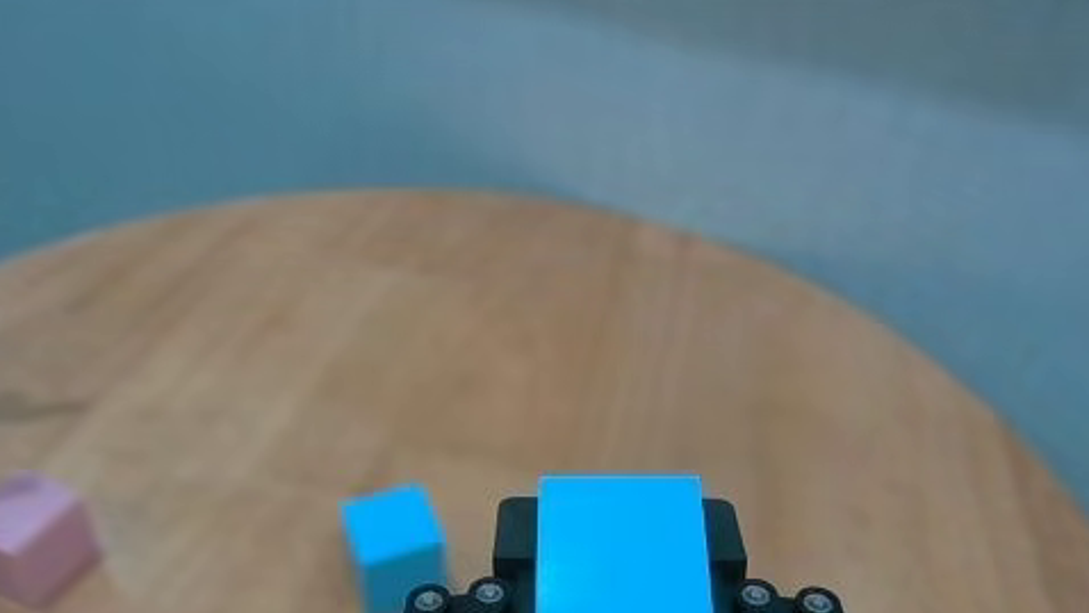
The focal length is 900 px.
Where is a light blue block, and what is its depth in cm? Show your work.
Location: (625, 584)
Endpoints: (536, 583), (709, 583)
Size in the image = 709 − 536 = 173 px
Real size ≈ 2.7 cm
Depth = focal length × real size ÷ size in the image = 900 × 2.7 ÷ 173 = 14.0 cm
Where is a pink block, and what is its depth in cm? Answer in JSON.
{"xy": [26, 538], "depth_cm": 30.0}
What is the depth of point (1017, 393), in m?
0.516
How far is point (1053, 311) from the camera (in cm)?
48.5
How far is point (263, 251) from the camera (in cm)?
52.1
